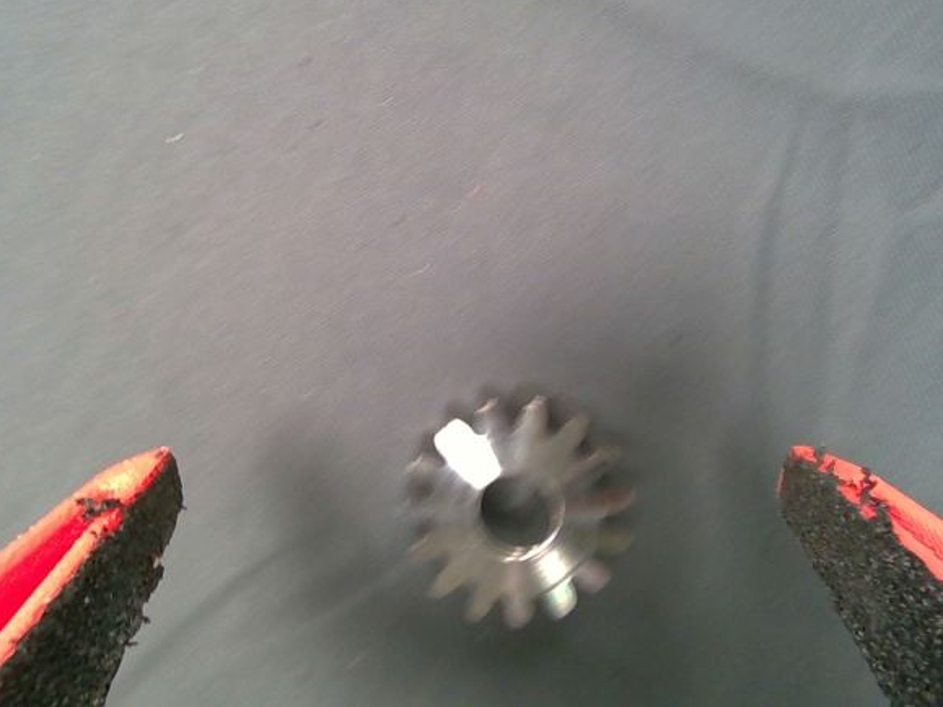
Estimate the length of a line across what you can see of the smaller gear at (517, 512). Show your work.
True span ≈ 4.5 cm
Edge pixels: (418, 519), (628, 505)
Span in the image = √((628 − 418)² + (519 − 505)²) = 210 px
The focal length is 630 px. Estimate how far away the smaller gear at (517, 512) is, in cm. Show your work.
Distance = focal length × true span ÷ span in the image = 630 × 4.5 ÷ 210 = 13.5 cm
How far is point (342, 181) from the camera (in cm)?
13.7
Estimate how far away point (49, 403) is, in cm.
13.9
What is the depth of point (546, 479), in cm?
12.7
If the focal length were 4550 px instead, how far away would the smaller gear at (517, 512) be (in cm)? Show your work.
Distance = focal length × true span ÷ span in the image = 4550 × 4.5 ÷ 210 = 97.5 cm
